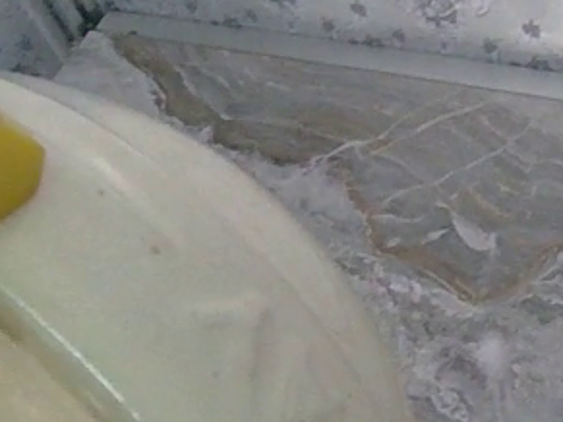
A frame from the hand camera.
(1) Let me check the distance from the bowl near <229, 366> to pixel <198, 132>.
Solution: Close to 44.6 centimeters.
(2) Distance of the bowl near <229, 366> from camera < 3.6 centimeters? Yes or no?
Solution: No
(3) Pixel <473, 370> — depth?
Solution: It's roughly 35.3 centimeters from the lens.
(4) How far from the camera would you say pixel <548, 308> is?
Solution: It's 36.0 centimeters away.
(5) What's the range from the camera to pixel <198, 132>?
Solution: 49.9 centimeters from the camera.
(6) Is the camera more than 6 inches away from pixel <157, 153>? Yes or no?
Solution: No
